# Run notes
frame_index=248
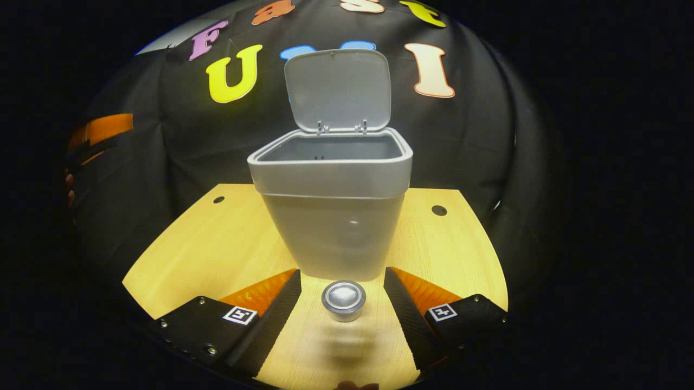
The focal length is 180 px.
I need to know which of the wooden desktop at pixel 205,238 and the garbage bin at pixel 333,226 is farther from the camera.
the wooden desktop
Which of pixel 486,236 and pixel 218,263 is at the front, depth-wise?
pixel 218,263
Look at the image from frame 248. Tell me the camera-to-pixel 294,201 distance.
190 mm
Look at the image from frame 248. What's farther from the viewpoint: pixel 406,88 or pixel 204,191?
pixel 204,191
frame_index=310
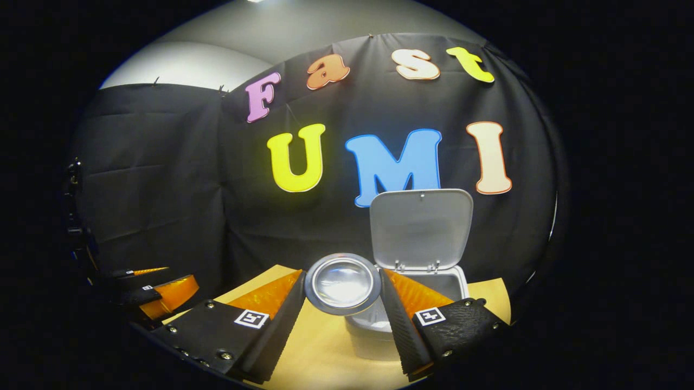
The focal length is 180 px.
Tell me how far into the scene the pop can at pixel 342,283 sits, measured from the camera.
117 mm
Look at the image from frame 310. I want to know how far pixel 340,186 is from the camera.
640 mm
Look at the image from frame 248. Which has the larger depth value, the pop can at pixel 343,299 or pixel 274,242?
pixel 274,242
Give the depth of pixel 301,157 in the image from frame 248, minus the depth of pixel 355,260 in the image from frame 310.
192 mm
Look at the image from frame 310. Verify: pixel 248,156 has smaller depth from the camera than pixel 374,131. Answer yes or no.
no
